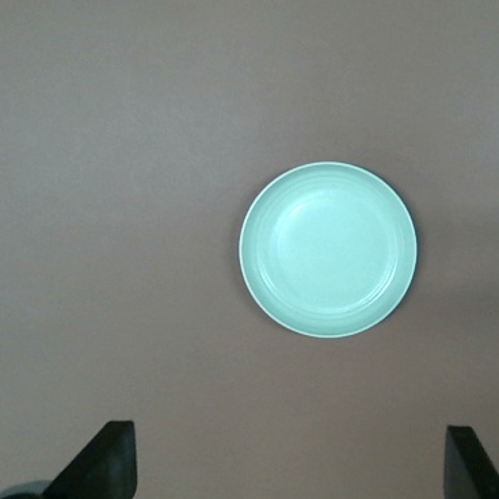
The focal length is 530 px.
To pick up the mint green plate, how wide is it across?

19.9 centimetres.

